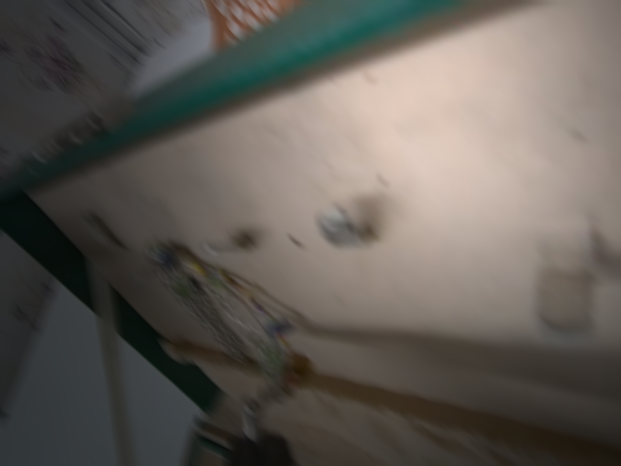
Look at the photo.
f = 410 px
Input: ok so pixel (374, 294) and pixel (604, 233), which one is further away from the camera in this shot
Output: It's pixel (374, 294).
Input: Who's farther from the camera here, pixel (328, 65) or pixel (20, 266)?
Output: The more distant is pixel (20, 266).
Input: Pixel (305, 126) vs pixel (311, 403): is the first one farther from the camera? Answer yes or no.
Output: No.
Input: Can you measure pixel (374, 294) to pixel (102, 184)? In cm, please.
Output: roughly 9.0 cm
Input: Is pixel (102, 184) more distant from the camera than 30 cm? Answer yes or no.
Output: No.
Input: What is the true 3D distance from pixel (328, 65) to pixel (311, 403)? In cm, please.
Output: roughly 14.5 cm
